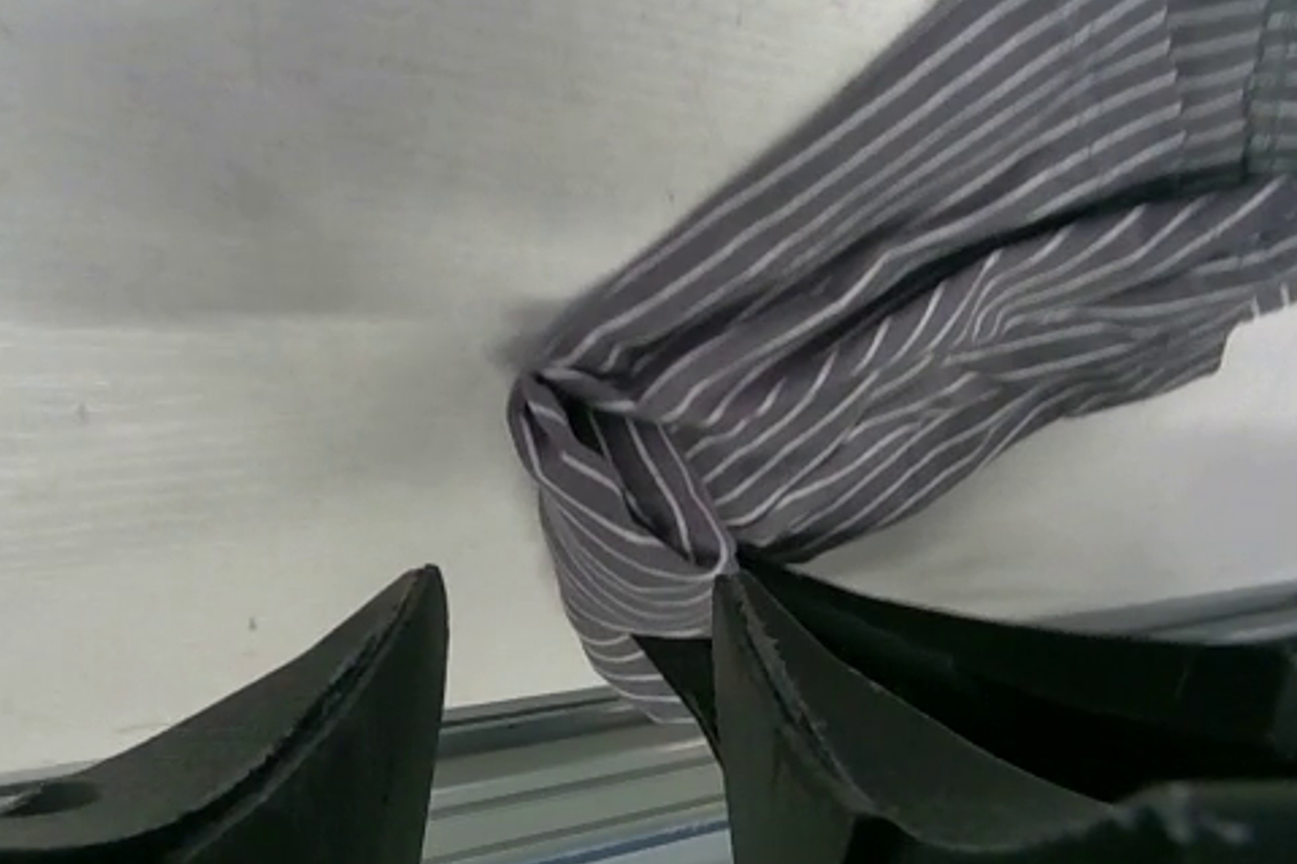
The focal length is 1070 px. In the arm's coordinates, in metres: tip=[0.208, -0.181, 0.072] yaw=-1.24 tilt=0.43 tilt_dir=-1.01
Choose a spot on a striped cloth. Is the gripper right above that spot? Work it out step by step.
Striped cloth: at (1024, 226)
Going straight down, the gripper lands at: (455, 335)
Offset right in the image ≈ 0.118 m
Offset up in the image ≈ -0.002 m
Image right, in the arm's axes = (cos(yaw), sin(yaw)) = (cos(-1.24), sin(-1.24)) = (0.325, -0.946)
Image up, in the arm's axes = (-sin(yaw), cos(yaw)) = (0.946, 0.325)
Move = offset right × image right + offset up × image up = 0.118 × (0.325, -0.946) + (-0.002) × (0.946, 0.325) = (0.036, -0.112) m
Target = tip + move = (0.208, -0.181) + (0.036, -0.112) = (0.244, -0.293) m
Distance to move = √(0.036² + (-0.112)²) = 0.118 m
Lined up (within 0.02 m)? 0.118 ≥ 0.02, so no
